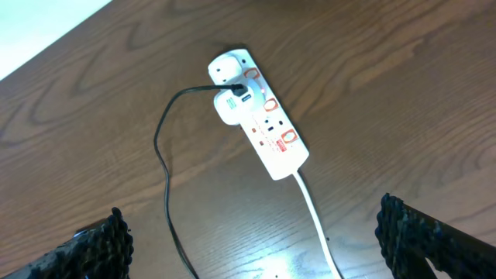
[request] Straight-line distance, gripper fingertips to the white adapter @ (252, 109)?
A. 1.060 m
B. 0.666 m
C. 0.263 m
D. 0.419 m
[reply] C.
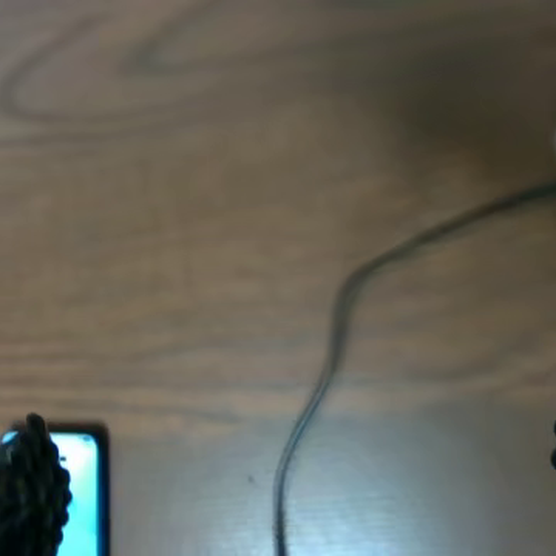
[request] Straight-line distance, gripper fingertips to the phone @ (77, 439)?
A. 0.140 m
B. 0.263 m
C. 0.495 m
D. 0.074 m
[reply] B.
